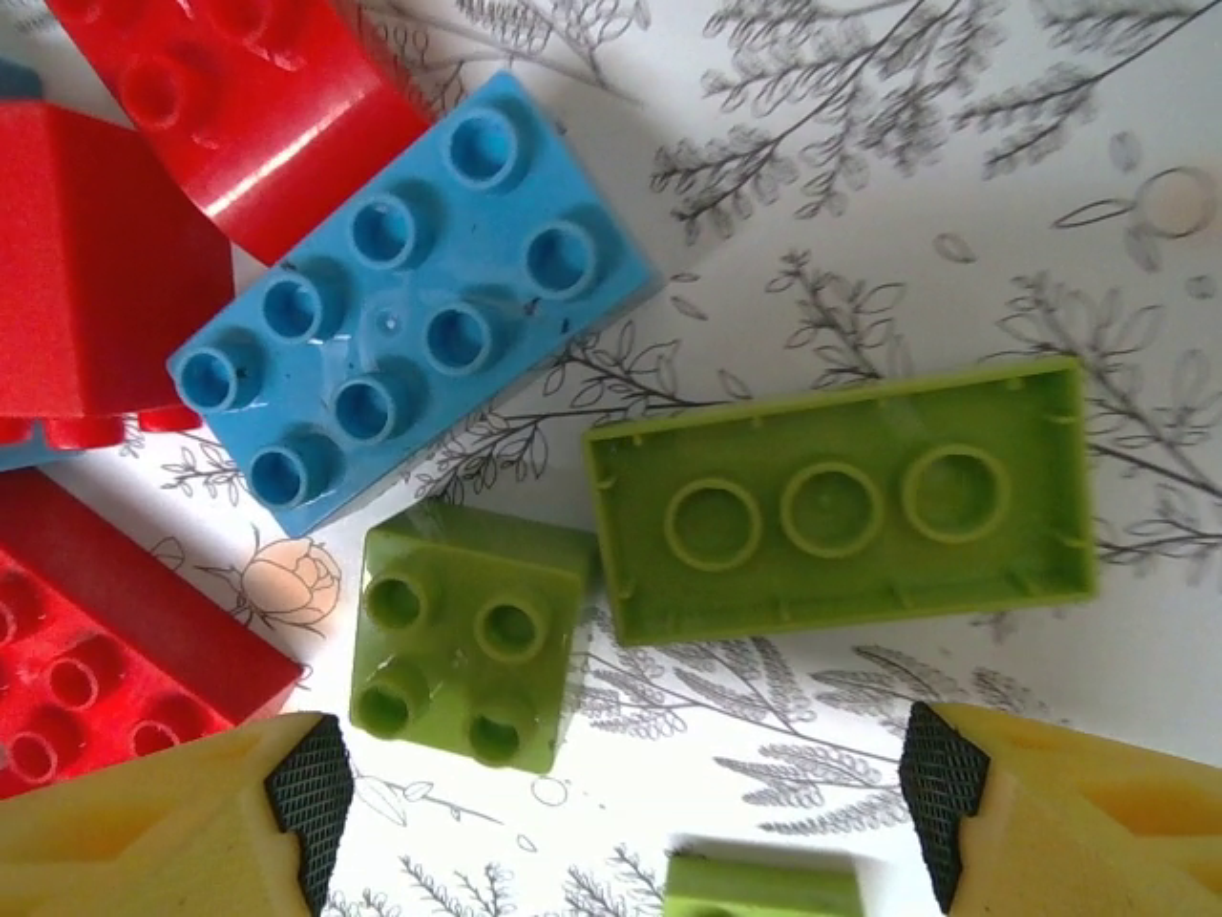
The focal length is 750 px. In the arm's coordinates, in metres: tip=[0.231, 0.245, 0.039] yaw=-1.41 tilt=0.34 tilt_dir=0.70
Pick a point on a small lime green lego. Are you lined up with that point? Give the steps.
Small lime green lego: pixel (468, 640)
Spot straight below the gripper: (655, 652)
Error right in the image ≈ -0.023 m
Error up in the image ≈ 0.009 m
Image right, in the arm's axes = (cos(yaw), sin(yaw)) = (cos(-1.41), sin(-1.41)) = (0.160, -0.987)
Image up, in the arm's axes = (-sin(yaw), cos(yaw)) = (0.987, 0.160)
Move = error right · image right + error up · image up = -0.023 · (0.160, -0.987) + 0.009 · (0.987, 0.160) = (0.005, 0.024) m
Goal = tip + move = (0.231, 0.245) + (0.005, 0.024) = (0.236, 0.269) m
Distance to move = √(0.005² + 0.024²) = 0.025 m
Lined up (within 0.02 m)? 0.025 ≥ 0.02, so no
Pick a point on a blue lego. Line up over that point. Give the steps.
Blue lego: pixel (411, 308)
Spot straight below the gripper: (655, 652)
Error right in the image ≈ -0.029 m
Error up in the image ≈ 0.054 m
Image right, in the arm's axes = (cos(yaw), sin(yaw)) = (cos(-1.41), sin(-1.41)) = (0.160, -0.987)
Image up, in the arm's axes = (-sin(yaw), cos(yaw)) = (0.987, 0.160)
Move = error right · image right + error up · image up = -0.029 · (0.160, -0.987) + 0.054 · (0.987, 0.160) = (0.049, 0.037) m
Goal = tip + move = (0.231, 0.245) + (0.049, 0.037) = (0.280, 0.282) m
Distance to move = √(0.049² + 0.037²) = 0.061 m
Already lined up (within 0.02 m)? 0.061 ≥ 0.02, so no
